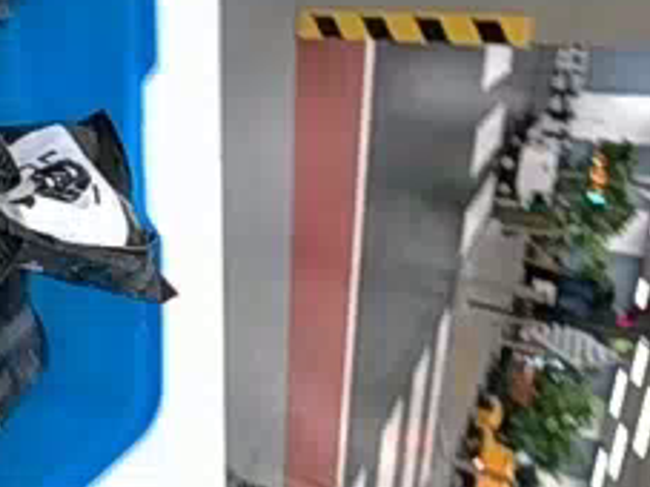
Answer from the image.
Range to point (233, 236), in feet?
Answer:
7.0 ft.
Range to point (55, 399), in feet?
Answer:
1.1 ft.
Range to point (605, 399), in feet?
Answer:
38.7 ft.
Range to point (284, 179), in feet?
Answer:
8.0 ft.
Range to point (342, 322), in feet?
Answer:
11.9 ft.
Range to point (473, 445), in feet?
Answer:
32.2 ft.
Estimate how far point (473, 445) lies from point (55, 399) in the physical scene. (in feet)
Answer:
Around 33.4 ft, point to point.
Depth of point (453, 38) from the viewer, in feet?
Answer:
Point (453, 38) sits about 7.0 ft away.
